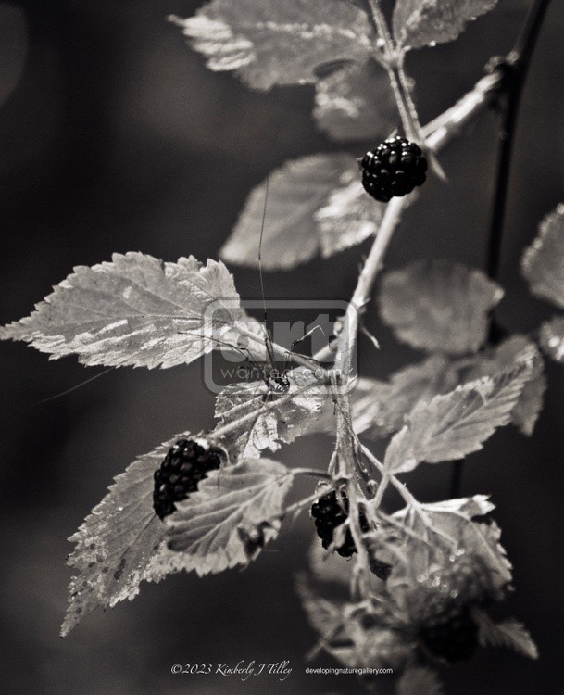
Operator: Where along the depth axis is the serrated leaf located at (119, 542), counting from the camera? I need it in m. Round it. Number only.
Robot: 0.22
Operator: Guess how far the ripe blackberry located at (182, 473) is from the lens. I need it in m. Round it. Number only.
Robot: 0.21
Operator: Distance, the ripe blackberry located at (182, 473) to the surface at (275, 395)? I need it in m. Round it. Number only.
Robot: 0.03
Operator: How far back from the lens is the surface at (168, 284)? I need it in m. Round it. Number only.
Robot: 0.23
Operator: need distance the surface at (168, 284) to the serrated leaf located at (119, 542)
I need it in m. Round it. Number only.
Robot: 0.06
